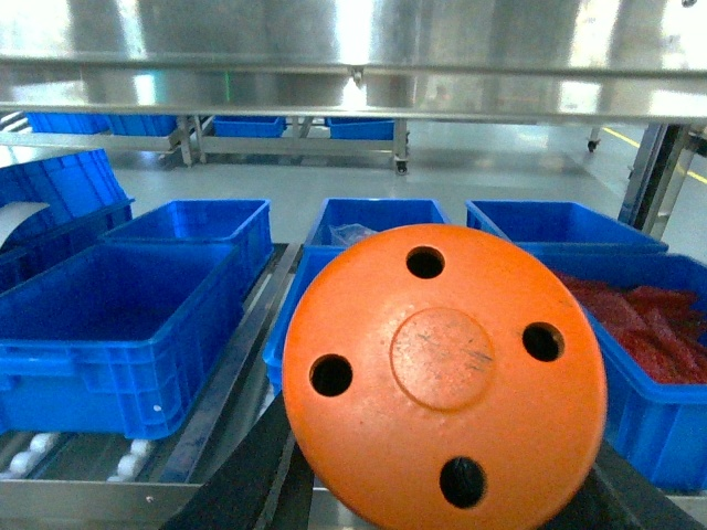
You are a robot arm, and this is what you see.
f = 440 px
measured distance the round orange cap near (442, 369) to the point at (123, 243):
1.04 m
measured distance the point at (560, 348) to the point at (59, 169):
1.33 m
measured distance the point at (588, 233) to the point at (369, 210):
0.63 m
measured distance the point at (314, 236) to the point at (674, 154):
0.92 m
